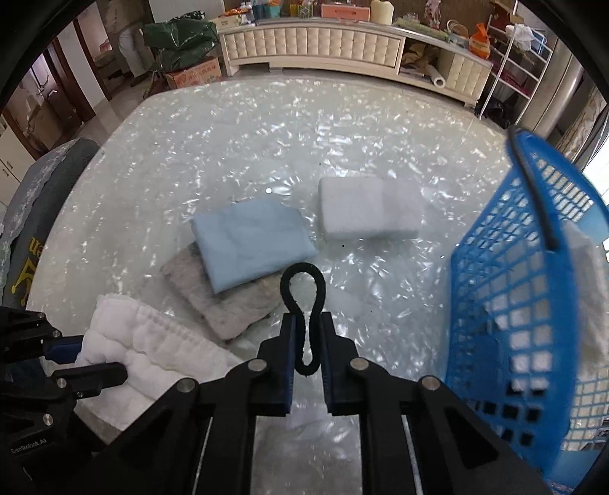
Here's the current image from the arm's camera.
Q1. The light blue folded cloth is how far from the camera? Don't guess: give "none" if it isn't shown.
A1. ~16.9 centimeters

Q2. Less than 10 centimeters between the lens and the spot at (x=325, y=232)?
A2. No

Q3. Can the camera see the grey cloth right now?
A3. Yes

Q4. distance camera the spot at (x=461, y=256)
A4. ~16.4 centimeters

Q5. What's the camera depth reading for the white folded cloth located at (x=369, y=213)? Don't guess: give "none" if it isn't shown.
A5. ~17.4 centimeters

